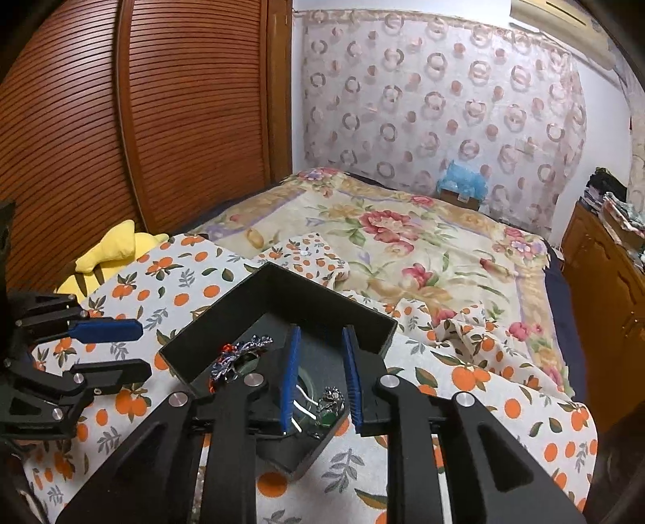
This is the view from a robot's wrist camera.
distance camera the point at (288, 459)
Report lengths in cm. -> Somewhere near 14.3 cm.
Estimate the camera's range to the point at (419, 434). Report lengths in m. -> Depth: 0.054 m.
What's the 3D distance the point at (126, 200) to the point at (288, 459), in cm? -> The distance is about 93.6 cm.
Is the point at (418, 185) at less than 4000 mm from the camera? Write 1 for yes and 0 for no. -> 1
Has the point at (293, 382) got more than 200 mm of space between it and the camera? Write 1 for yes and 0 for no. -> 0
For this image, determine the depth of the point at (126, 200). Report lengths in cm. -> Around 66.0 cm.
